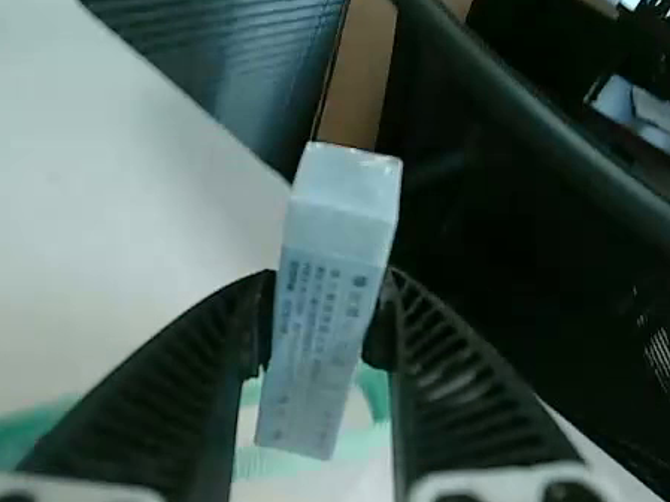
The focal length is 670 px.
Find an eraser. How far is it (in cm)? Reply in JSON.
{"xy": [329, 263], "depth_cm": 11.9}
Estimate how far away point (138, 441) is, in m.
0.089
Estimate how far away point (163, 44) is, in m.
0.960
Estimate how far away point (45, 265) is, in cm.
44.1
